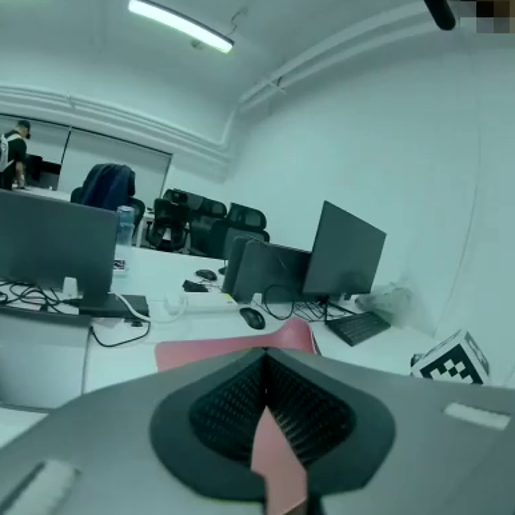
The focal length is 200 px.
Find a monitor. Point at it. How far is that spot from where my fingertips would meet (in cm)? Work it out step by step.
Where the fingertips would meet: pixel (277, 340), depth ≈ 11.0 cm
Monitor: pixel (348, 246), depth ≈ 83.1 cm
Ahead = object depth - fingertip depth = 83.1 - 11.0 = 72.1 cm
Right of the fingertips ≈ 36.4 cm
Down from the fingertips ≈ -6.4 cm
Straight-line distance = √(ahead² + right² + down²) = √(72.1² + 36.4² + (-6.4)²) = 81.0 cm
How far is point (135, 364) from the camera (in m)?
0.326
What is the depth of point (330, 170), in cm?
173.1
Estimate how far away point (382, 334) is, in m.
0.796
